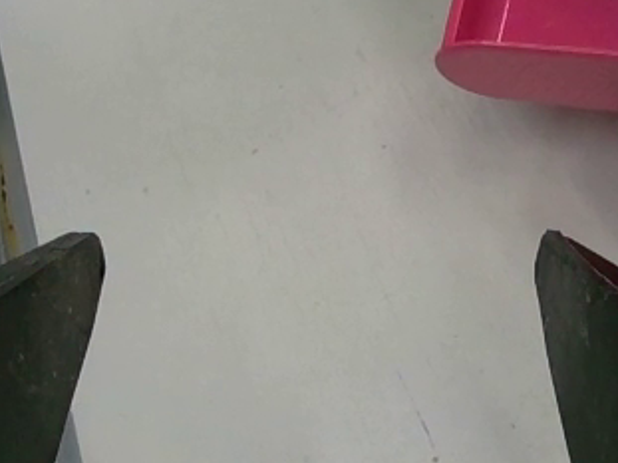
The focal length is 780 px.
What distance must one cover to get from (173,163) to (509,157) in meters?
0.18

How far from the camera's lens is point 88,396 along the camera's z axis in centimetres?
39.6

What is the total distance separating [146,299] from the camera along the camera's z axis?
40.7 centimetres

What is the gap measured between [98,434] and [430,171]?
20.4 cm

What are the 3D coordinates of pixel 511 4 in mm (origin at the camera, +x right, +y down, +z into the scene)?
(86, -96, 321)

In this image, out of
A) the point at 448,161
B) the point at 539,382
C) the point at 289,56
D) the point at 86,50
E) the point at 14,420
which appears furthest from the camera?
the point at 86,50

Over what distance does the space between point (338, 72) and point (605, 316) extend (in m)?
0.33

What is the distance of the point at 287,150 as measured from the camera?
0.41 m

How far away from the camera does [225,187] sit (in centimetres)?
41.8

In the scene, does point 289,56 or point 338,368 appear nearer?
point 338,368

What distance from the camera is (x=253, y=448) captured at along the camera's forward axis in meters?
0.36

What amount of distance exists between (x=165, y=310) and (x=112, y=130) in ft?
0.41

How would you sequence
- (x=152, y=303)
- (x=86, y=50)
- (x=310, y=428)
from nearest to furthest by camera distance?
(x=310, y=428)
(x=152, y=303)
(x=86, y=50)

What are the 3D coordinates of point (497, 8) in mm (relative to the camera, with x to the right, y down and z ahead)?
(80, -94, 320)

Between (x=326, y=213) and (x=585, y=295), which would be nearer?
(x=585, y=295)

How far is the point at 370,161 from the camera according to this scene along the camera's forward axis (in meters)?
0.39

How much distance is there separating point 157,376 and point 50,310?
265mm

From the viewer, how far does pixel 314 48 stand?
43.5cm

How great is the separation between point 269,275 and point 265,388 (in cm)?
5.5

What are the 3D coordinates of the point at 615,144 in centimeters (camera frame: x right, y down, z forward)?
(14.3, -4.1, 35.3)

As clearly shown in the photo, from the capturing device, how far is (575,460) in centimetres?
12.9

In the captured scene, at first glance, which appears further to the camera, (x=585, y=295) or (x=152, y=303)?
(x=152, y=303)

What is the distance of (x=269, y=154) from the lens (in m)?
0.42
